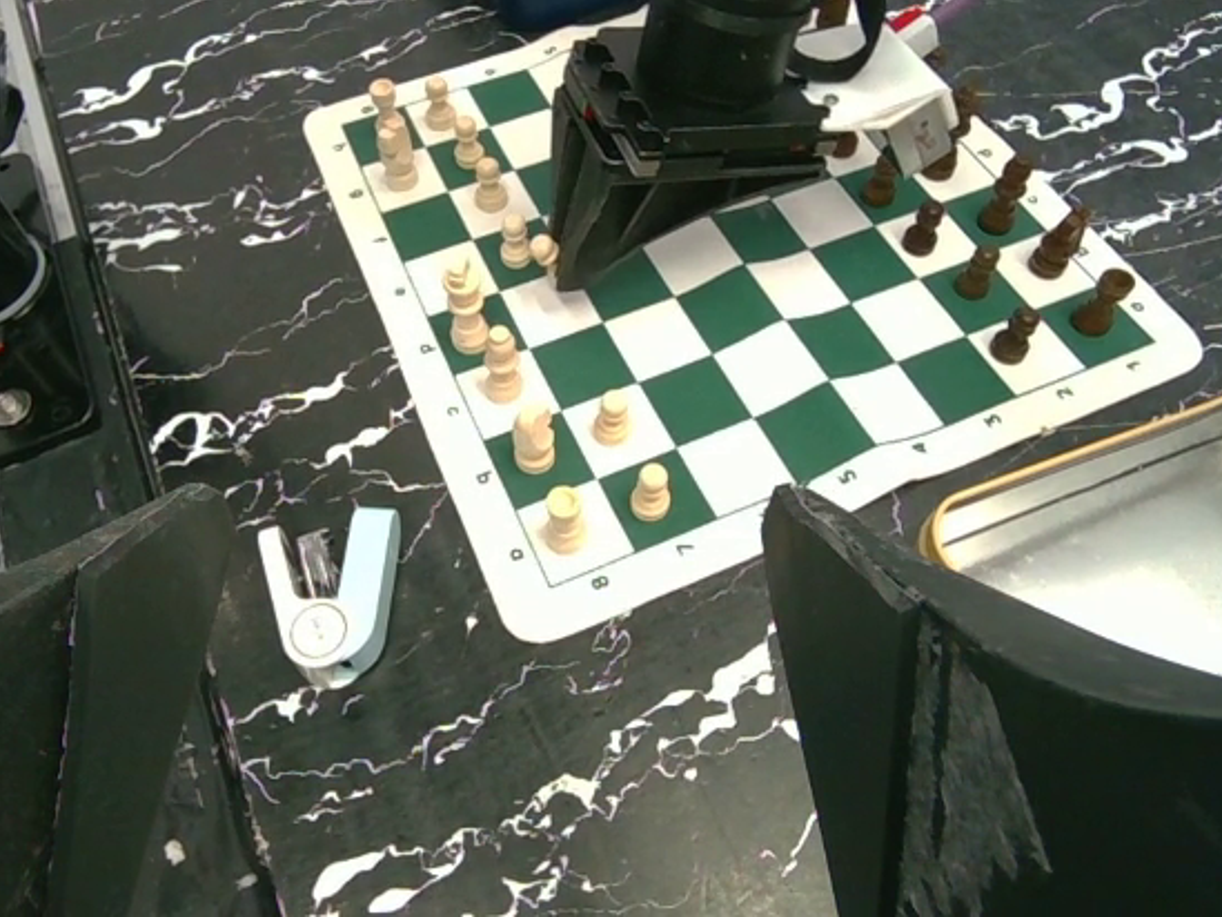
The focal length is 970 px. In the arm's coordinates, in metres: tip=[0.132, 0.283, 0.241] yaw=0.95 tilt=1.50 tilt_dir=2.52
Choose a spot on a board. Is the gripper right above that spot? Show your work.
Board: at (784, 339)
Spot straight below the gripper: (556, 828)
Gap right in the image: about 0.109 m
Gap up in the image: about 0.202 m
Image right, in the arm's axes = (cos(yaw), sin(yaw)) = (cos(0.95), sin(0.95)) = (0.582, 0.813)
Image up, in the arm's axes = (-sin(yaw), cos(yaw)) = (-0.813, 0.582)
Move = gap right * image right + gap up * image up = 0.109 * (0.582, 0.813) + 0.202 * (-0.813, 0.582) = (-0.101, 0.206) m
Target = tip + move = (0.132, 0.283) + (-0.101, 0.206) = (0.031, 0.489) m
Length of the move = sqrt((-0.101)^2 + 0.206^2) = 0.229 m
Lined up (within 0.02 m)? 0.229 >= 0.02, so no
